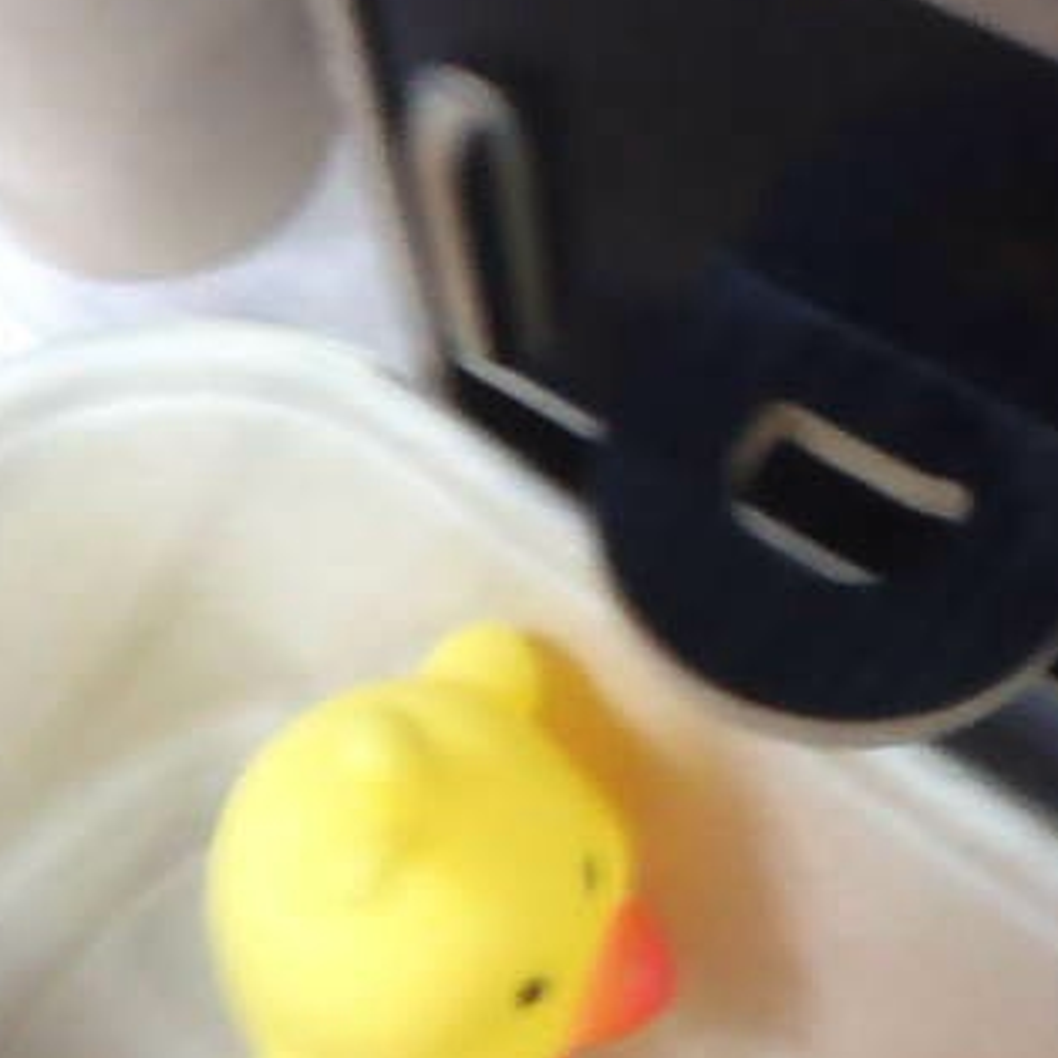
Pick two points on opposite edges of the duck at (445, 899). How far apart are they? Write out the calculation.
True span ≈ 3.8 cm
Edge pixels: (217, 979), (631, 835)
Apparent span = √((631 - 217)² + (979 - 835)²) = 438 px
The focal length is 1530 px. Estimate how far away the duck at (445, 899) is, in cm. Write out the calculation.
Depth = focal length × true span / apparent span = 1530 × 3.8 / 438 = 13.3 cm
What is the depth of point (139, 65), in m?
0.182
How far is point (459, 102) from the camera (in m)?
0.110
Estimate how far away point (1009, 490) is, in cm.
10.4
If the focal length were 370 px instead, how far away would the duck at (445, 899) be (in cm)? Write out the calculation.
Depth = focal length × true span / apparent span = 370 × 3.8 / 438 = 3.2 cm
